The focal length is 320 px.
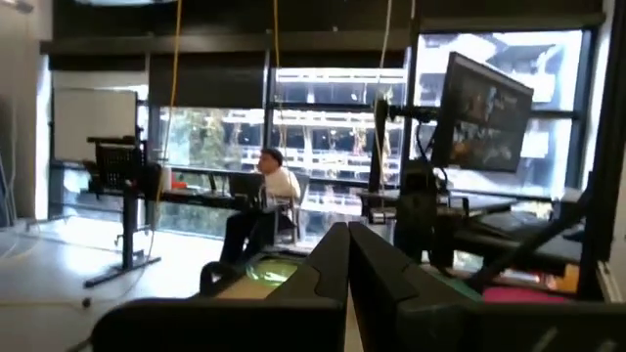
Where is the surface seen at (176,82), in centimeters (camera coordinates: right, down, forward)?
(-158.3, -109.9, 358.2)

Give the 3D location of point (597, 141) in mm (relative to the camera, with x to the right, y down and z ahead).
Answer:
(579, -78, 645)

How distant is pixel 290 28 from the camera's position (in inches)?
130.13

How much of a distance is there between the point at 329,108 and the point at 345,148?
0.456 m

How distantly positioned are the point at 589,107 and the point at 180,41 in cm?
412.7

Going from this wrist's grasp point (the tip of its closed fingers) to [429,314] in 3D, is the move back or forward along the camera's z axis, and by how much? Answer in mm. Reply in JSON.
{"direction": "back", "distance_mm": 62}

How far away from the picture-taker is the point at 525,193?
3.050m

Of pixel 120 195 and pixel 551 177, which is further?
pixel 551 177

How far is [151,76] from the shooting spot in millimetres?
3622

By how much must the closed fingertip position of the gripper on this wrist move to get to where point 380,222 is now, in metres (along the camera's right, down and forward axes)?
(0.115, 0.065, 0.509)

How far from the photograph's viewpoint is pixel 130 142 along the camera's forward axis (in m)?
2.181

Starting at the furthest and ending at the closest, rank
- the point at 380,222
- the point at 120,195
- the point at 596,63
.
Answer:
the point at 596,63, the point at 120,195, the point at 380,222

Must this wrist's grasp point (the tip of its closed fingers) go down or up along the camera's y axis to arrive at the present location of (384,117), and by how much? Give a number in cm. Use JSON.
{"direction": "up", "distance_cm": 27.0}

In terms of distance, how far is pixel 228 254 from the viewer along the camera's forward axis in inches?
101.33

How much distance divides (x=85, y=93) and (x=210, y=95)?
1415mm

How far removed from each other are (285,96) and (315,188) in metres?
1.037

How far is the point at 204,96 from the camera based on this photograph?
3.530 meters

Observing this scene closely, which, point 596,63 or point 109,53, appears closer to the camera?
point 596,63

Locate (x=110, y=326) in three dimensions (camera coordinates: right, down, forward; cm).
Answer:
(-2.3, 1.6, 3.5)

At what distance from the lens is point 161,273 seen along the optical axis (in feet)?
8.824

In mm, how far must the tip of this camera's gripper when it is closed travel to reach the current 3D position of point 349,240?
21

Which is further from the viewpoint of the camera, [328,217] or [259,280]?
[328,217]

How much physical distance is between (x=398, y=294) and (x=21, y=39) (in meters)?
5.150

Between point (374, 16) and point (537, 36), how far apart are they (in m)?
1.529

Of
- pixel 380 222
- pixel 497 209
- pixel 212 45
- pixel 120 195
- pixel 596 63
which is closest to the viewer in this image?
pixel 380 222

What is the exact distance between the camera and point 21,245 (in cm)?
311.6

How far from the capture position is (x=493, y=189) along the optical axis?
3083 mm
